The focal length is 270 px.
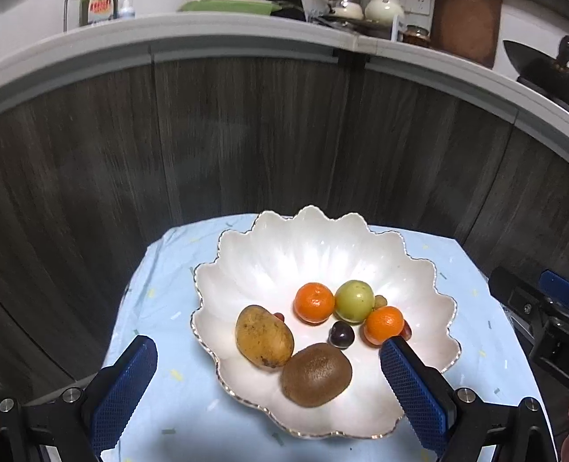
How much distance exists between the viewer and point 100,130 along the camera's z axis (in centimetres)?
31.2

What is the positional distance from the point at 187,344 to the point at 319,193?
0.559m

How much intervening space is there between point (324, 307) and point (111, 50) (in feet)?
1.423

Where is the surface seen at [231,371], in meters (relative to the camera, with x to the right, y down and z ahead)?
(-0.044, 0.117, 0.205)

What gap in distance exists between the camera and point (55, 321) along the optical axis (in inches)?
15.13

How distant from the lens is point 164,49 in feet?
1.009

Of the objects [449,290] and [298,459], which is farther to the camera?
[449,290]

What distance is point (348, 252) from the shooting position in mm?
363

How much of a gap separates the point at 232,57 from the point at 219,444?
1.709 feet

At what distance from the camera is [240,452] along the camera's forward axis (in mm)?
179

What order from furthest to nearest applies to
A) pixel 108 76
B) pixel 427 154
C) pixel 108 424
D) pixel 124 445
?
pixel 427 154 → pixel 108 76 → pixel 124 445 → pixel 108 424

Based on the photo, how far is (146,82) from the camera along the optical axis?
32.1 cm

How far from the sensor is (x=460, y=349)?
208mm

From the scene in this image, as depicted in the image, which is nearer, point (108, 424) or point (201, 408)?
point (108, 424)

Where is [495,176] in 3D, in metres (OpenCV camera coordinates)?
(0.387, -0.112, 0.385)

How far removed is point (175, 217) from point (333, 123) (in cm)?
41.9

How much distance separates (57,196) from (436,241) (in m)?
0.648

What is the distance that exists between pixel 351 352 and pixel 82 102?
470 millimetres

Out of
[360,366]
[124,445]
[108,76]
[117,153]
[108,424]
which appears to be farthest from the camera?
[117,153]

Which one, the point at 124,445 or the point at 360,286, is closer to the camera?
the point at 124,445

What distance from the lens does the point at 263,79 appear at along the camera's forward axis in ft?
1.458

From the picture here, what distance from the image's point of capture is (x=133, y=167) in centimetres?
38.0

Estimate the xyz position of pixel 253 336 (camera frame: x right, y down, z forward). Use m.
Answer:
(-0.027, 0.095, 0.233)
